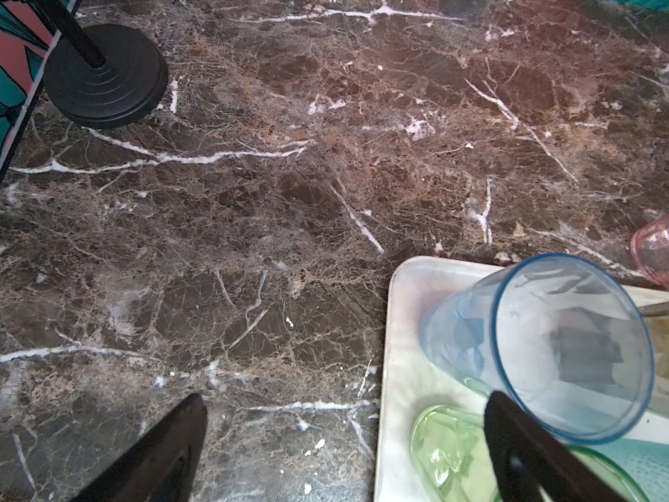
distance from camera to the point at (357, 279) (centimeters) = 28.9
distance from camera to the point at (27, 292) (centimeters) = 27.0
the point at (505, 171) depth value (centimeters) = 32.6
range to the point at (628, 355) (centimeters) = 15.0
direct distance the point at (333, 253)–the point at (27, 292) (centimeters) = 26.7
